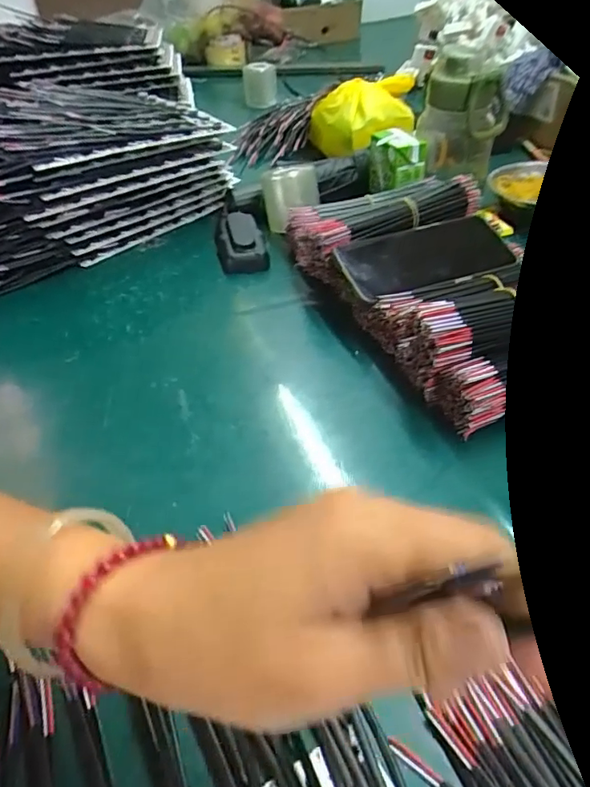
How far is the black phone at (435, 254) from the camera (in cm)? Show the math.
Opposite edges: (345, 276), (500, 238)
True span across the line of sight ~ 14.7 cm
Span in the image = sqrt((500 - 345)**2 + (276 - 238)**2) = 160 px
Focal length ~ 550 px
Distance = focal length * true span / span in the image = 550 * 14.7 / 160 = 50.5 cm
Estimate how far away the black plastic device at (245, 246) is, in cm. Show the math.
Opposite edges: (238, 210), (238, 274)
True span across the line of sight ~ 7.3 cm
Span in the image = 274 - 210 = 64 px
Distance = focal length * true span / span in the image = 550 * 7.3 / 64 = 62.7 cm
